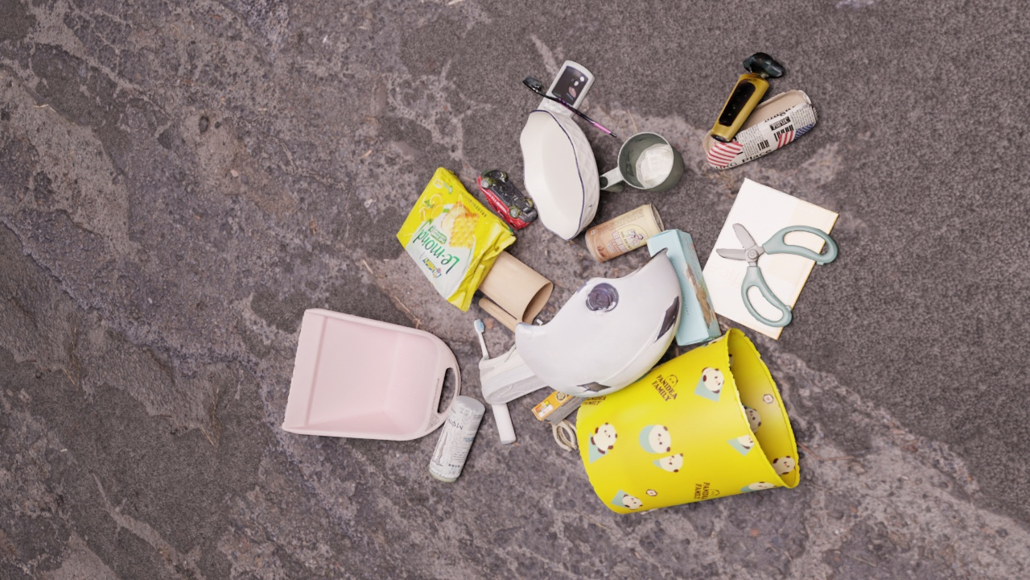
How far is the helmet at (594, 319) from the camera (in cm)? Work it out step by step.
Edges: (528, 367), (677, 275)
Real span parallel to the image plane ≈ 24.8 cm
Span in the image = √((677 - 528)² + (367 - 275)²) = 175 px
Focal length ≈ 740 px
Distance = focal length · real span / span in the image = 740 · 24.8 / 175 = 104.9 cm
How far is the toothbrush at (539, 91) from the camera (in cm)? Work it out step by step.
Edges: (522, 80), (616, 135)
Real span parallel to the image plane ≈ 17.7 cm
Span in the image = √((616 - 522)² + (135 - 80)²) = 109 px
Distance = focal length · real span / span in the image = 740 · 17.7 / 109 = 120.2 cm
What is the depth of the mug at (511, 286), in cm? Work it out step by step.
Edges: (486, 275), (540, 311)
Real span parallel to the image plane ≈ 11.1 cm
Span in the image = √((540 - 486)² + (311 - 275)²) = 65 px
Distance = focal length · real span / span in the image = 740 · 11.1 / 65 = 126.4 cm
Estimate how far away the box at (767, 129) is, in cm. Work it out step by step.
Edges: (708, 162), (811, 102)
Real span parallel to the image plane ≈ 17.5 cm
Span in the image = √((811 - 708)² + (162 - 102)²) = 119 px
Distance = focal length · real span / span in the image = 740 · 17.5 / 119 = 108.8 cm
